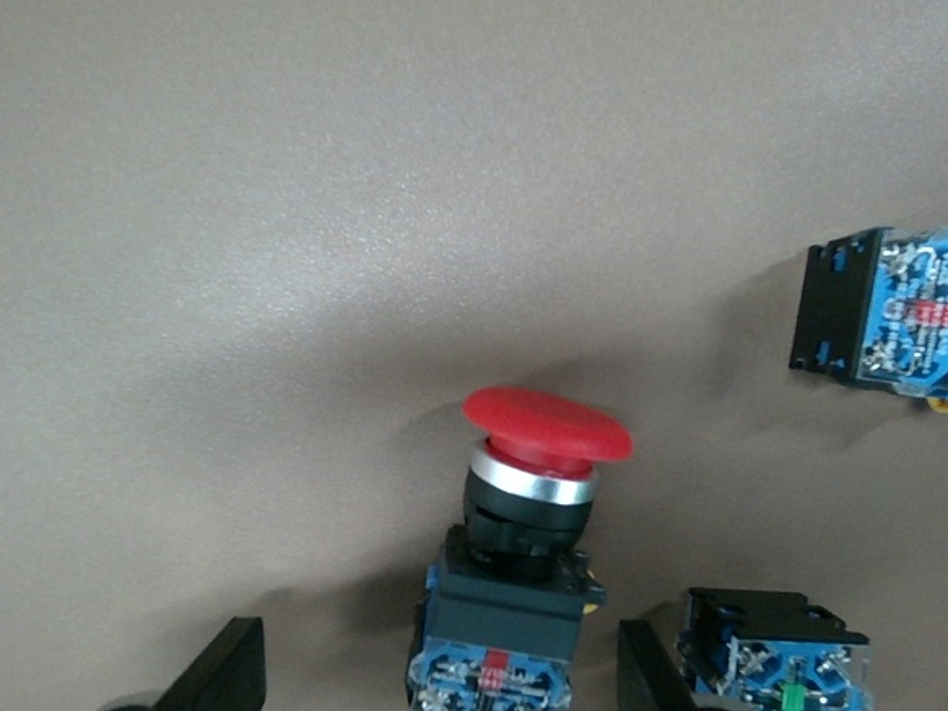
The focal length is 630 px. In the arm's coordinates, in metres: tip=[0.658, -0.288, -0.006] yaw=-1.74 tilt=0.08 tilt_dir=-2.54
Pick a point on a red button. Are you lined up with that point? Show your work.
Red button: at (517, 601)
Spot straight below the gripper: (441, 635)
Gap right in the image ≈ 0.018 m
Gap up in the image ≈ 0.021 m
Image right, in the arm's axes = (cos(yaw), sin(yaw)) = (cos(-1.74), sin(-1.74)) = (-0.168, -0.986)
Image up, in the arm's axes = (-sin(yaw), cos(yaw)) = (0.986, -0.168)
Move = gap right · image right + gap up · image up = 0.018 · (-0.168, -0.986) + 0.021 · (0.986, -0.168) = (0.018, -0.021) m
New position = tip + move = (0.658, -0.288) + (0.018, -0.021) = (0.676, -0.309) m
Distance to move = √(0.018² + (-0.021)²) = 0.028 m
Lined up (within 0.02 m)? 0.028 ≥ 0.02, so no
